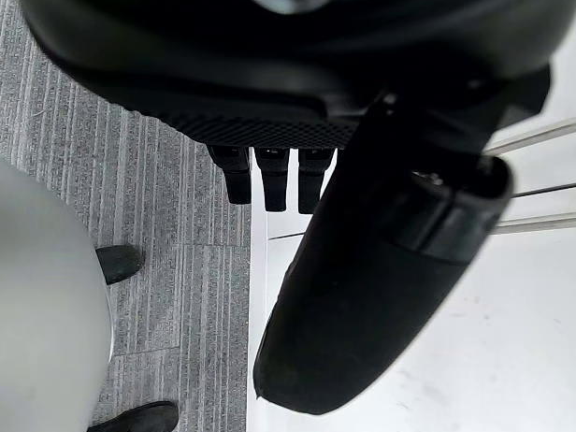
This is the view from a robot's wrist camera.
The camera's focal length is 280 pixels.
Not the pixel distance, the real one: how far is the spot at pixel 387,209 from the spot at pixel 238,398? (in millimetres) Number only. 712
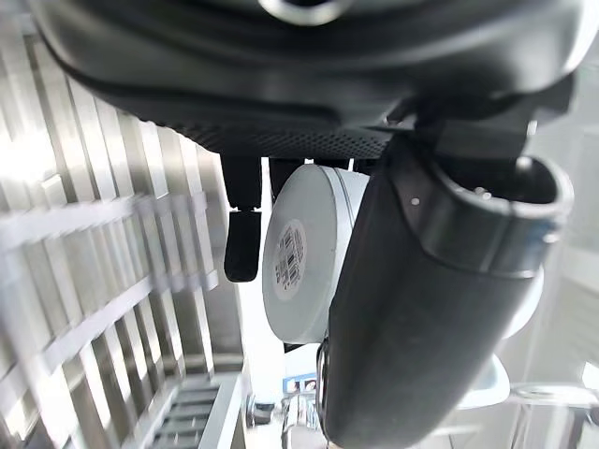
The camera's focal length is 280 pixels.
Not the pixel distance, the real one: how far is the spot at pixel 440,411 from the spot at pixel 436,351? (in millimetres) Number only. 20
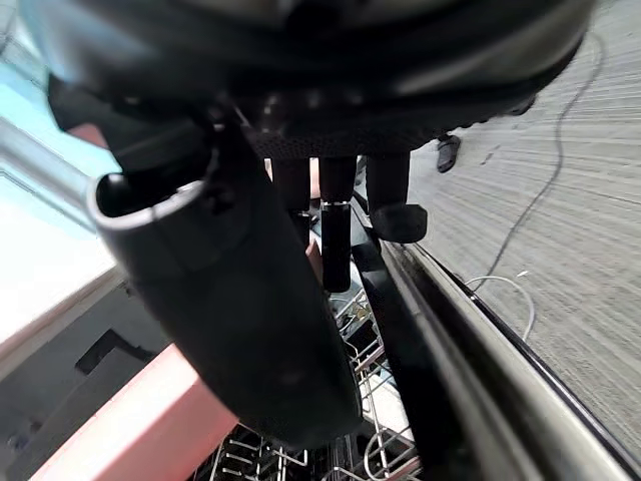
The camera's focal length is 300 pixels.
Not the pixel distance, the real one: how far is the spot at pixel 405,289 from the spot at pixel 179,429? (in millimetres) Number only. 124
